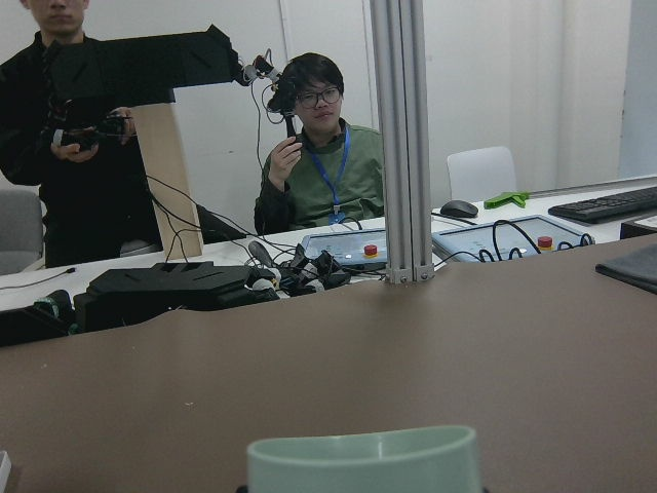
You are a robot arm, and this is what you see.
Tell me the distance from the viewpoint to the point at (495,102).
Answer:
About 265.5 cm from the camera.
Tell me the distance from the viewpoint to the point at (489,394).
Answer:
About 45.0 cm from the camera.
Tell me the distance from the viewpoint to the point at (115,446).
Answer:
About 43.5 cm from the camera.
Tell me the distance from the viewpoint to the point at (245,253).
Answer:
About 123.4 cm from the camera.
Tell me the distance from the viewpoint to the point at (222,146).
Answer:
About 247.4 cm from the camera.
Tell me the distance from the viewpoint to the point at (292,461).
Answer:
About 14.0 cm from the camera.
